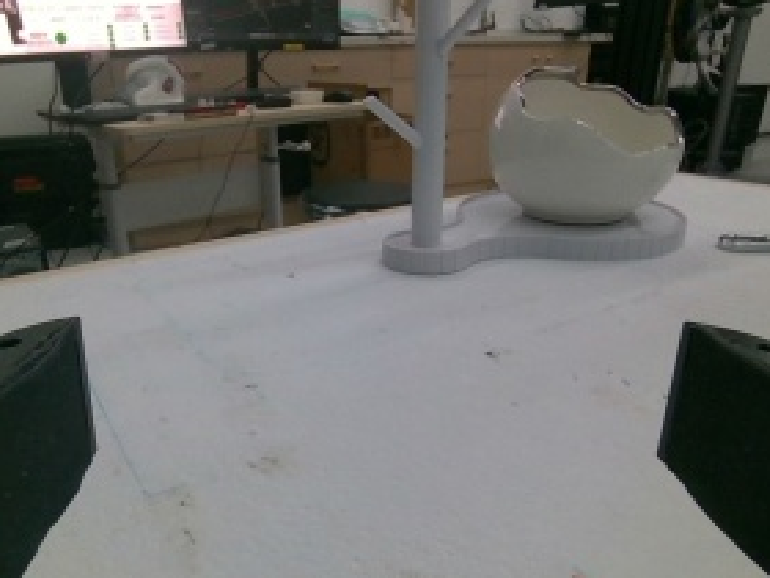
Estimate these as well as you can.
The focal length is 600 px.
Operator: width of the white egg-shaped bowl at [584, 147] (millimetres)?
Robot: I'd say 125 millimetres.
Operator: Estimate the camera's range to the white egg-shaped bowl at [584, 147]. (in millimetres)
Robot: I'd say 393 millimetres.
